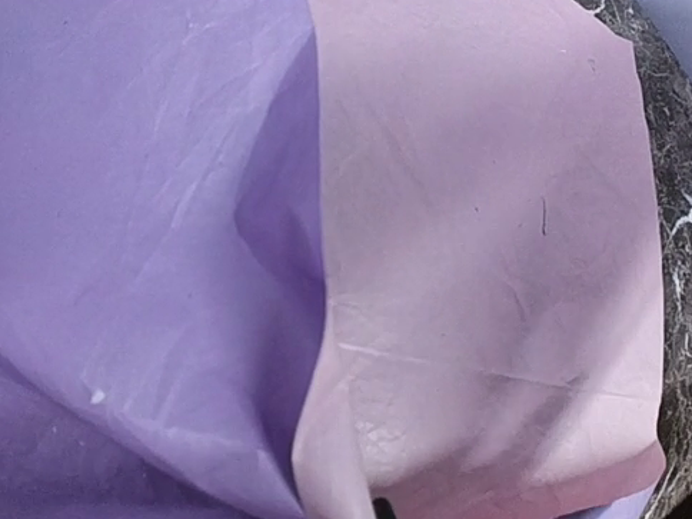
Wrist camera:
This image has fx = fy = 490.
ok so the point at (306, 383) and the point at (532, 342), which one is further away from the camera in this shot
point at (532, 342)
ok so the point at (646, 213) and the point at (438, 216), which one is further away from the camera in this shot
point at (646, 213)
Tell me the distance from the viewpoint to the point at (476, 239). Give it in centimeters. Number only.
21.2
I'm checking: the point at (279, 106) further than 40 cm from the camera?
no
I'd like the distance from the camera to the point at (176, 9). Give it in centimeters. Number only.
18.1
